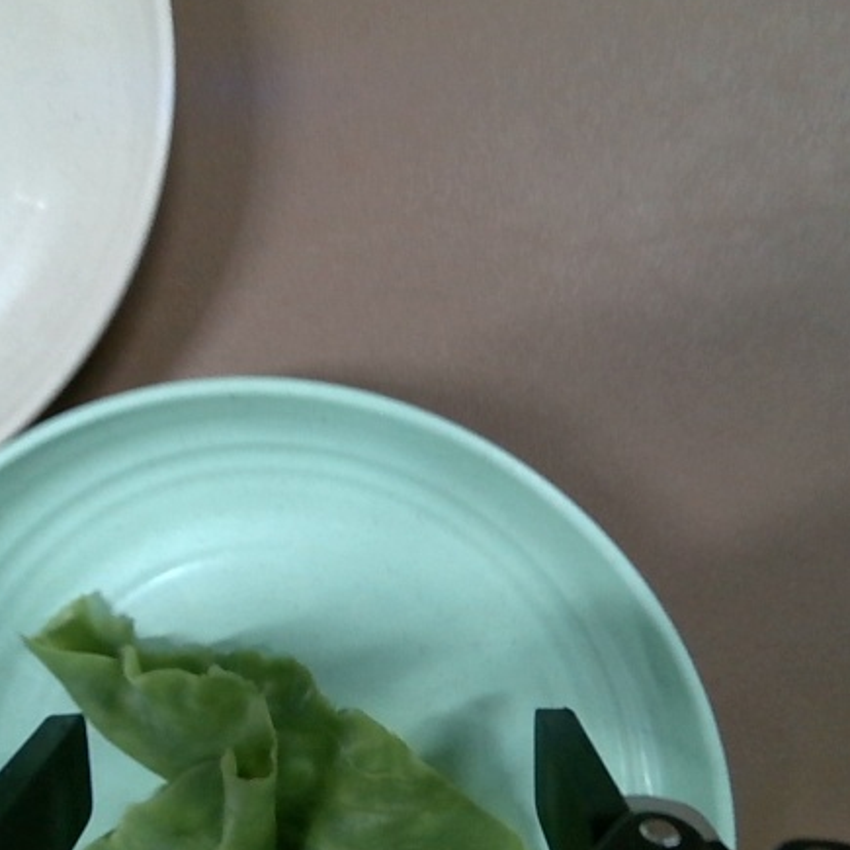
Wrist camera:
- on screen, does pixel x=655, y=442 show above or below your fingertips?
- above
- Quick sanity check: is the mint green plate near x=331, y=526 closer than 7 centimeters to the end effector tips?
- yes
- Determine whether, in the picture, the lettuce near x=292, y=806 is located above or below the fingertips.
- below
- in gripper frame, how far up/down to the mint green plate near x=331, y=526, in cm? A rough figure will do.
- 4 centimeters up
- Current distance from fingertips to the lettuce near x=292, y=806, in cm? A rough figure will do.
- approximately 2 centimeters
